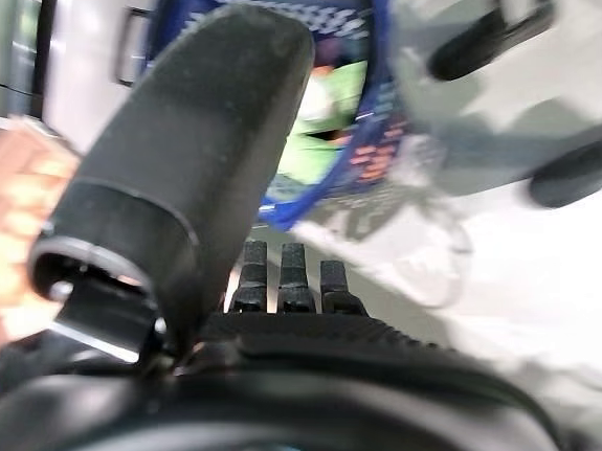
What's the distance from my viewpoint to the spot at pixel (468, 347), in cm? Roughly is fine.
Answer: 60 cm
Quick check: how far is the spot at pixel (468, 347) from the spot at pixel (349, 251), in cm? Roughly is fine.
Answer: 27 cm
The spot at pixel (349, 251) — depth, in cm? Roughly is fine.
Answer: 72 cm
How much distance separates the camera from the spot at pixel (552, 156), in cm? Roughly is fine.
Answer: 55 cm
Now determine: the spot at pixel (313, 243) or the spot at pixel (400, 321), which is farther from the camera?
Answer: the spot at pixel (313, 243)
